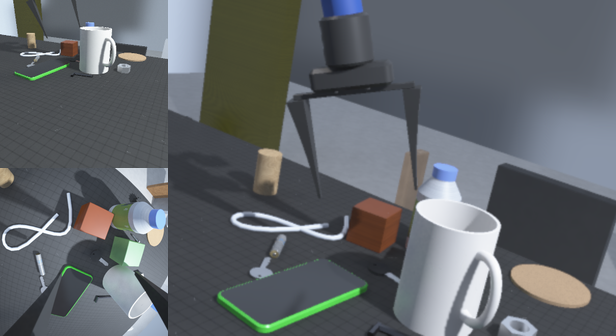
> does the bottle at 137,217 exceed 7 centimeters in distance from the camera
yes
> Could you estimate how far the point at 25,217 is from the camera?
16.4 centimeters
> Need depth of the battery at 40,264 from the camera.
18.7 centimeters
